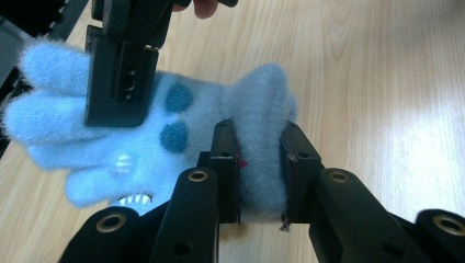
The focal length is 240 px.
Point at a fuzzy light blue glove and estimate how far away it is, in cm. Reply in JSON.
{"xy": [181, 125], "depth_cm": 10.1}
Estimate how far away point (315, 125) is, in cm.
21.7
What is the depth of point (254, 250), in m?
0.193
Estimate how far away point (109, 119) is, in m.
0.107
